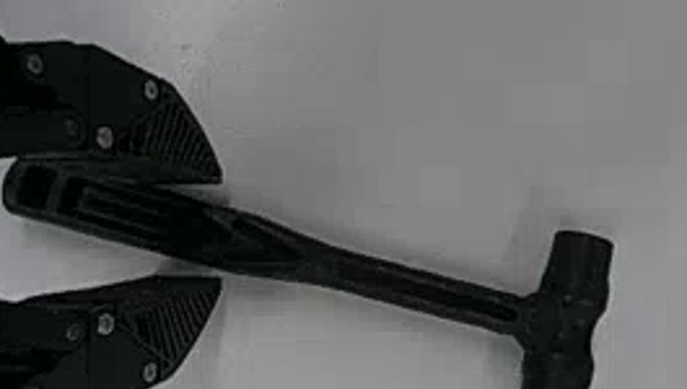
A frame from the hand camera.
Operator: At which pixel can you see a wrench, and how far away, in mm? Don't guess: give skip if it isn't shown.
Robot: skip
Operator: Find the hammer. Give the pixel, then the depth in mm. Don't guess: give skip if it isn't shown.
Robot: (397, 281), 191 millimetres
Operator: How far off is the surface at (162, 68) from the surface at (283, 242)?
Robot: 80 millimetres
